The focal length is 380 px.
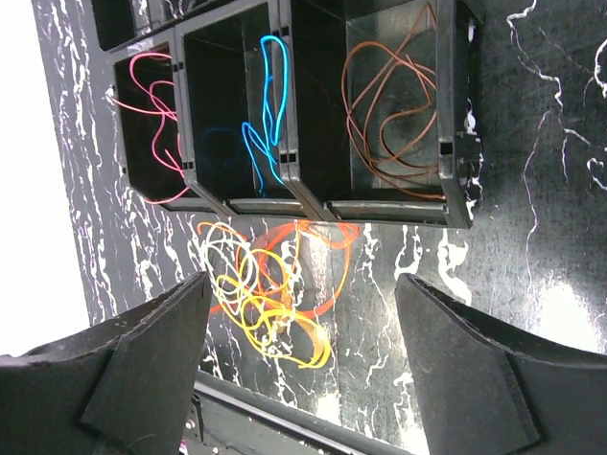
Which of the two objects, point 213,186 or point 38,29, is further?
point 38,29

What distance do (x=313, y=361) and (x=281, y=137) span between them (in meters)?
0.251

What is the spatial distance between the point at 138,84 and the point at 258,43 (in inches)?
6.02

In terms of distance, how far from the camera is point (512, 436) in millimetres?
67

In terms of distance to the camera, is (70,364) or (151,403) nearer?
(70,364)

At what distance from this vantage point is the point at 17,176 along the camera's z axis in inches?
27.34

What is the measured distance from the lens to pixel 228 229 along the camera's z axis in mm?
453

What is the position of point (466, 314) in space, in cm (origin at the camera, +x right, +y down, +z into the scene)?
(4.3, 2.3, 9.8)

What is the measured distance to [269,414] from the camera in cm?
47.2

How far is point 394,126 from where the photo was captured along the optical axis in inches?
12.02

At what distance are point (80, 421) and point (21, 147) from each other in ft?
2.685

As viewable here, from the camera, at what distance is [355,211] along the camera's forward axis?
0.297 metres

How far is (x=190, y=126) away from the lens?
0.342 m

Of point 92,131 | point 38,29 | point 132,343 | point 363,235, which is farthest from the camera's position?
point 38,29

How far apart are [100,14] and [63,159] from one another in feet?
1.167

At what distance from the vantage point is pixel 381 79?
30.5 cm

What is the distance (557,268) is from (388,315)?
141 mm

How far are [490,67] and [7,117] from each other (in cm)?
79.3

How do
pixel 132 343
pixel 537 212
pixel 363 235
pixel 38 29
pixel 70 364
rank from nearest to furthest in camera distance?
pixel 70 364 < pixel 132 343 < pixel 537 212 < pixel 363 235 < pixel 38 29

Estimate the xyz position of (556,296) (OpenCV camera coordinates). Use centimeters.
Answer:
(17.9, 4.9, 26.1)

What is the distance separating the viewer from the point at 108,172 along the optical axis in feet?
1.964

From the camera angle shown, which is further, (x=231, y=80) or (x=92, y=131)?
(x=92, y=131)

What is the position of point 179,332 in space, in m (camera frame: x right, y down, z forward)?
(-0.037, 0.032, 0.113)
